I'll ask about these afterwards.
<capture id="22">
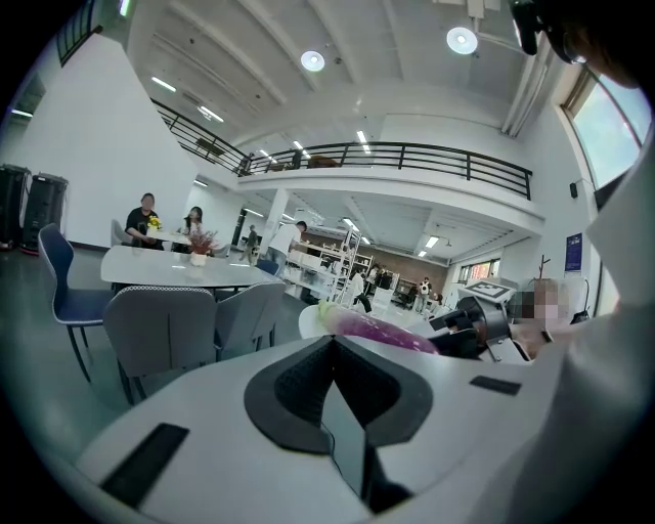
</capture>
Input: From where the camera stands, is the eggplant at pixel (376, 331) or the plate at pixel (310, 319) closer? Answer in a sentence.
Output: Looking at the eggplant at pixel (376, 331) and the plate at pixel (310, 319), the camera sits closer to the eggplant.
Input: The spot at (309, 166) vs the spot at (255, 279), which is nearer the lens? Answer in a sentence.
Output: The nearer to the camera, of the spot at (309, 166) and the spot at (255, 279), is the spot at (255, 279).
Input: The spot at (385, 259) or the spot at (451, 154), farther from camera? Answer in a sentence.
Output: Between the spot at (385, 259) and the spot at (451, 154), the greater distance from the camera belongs to the spot at (385, 259).
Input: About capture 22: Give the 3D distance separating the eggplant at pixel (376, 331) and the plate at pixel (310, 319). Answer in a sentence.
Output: The eggplant at pixel (376, 331) and the plate at pixel (310, 319) sit about 0.10 m from each other.
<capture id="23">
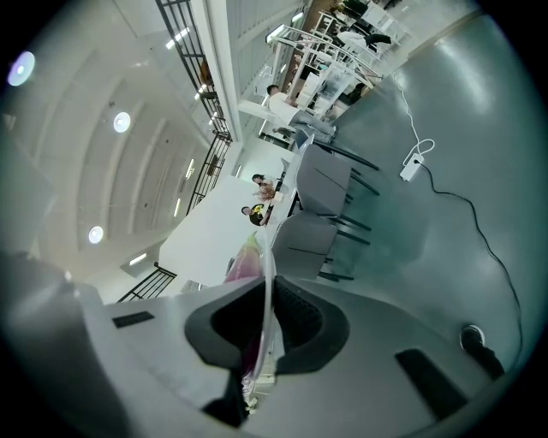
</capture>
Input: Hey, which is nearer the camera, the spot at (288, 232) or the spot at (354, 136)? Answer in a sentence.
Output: Of the spot at (354, 136) and the spot at (288, 232), the one nearer the lens is the spot at (288, 232).
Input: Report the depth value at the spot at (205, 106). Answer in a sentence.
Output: In camera coordinates, the spot at (205, 106) has a depth of 3.37 m.
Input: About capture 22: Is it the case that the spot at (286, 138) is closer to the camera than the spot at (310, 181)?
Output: nope
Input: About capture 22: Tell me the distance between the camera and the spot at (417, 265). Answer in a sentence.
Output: The range from the camera to the spot at (417, 265) is 6.22 m.
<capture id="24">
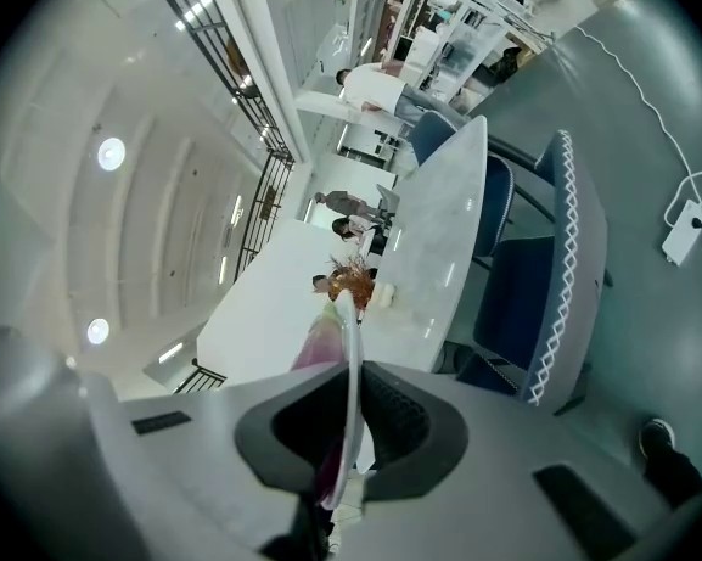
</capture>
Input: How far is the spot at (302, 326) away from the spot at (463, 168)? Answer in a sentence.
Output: In the real scene, the spot at (302, 326) and the spot at (463, 168) are separated by 3.86 m, point to point.
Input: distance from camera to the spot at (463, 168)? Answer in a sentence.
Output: The spot at (463, 168) has a depth from the camera of 0.39 m.
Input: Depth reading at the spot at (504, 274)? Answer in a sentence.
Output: From the lens, the spot at (504, 274) is about 0.54 m away.
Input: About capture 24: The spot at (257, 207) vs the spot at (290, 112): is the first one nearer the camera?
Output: nope
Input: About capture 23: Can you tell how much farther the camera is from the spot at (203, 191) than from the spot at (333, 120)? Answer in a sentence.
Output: Relative to the camera, the spot at (203, 191) is deeper than the spot at (333, 120) by 2.91 m.
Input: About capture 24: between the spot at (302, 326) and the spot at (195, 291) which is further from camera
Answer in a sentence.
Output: Between the spot at (302, 326) and the spot at (195, 291), the object deeper in the scene is the spot at (195, 291).
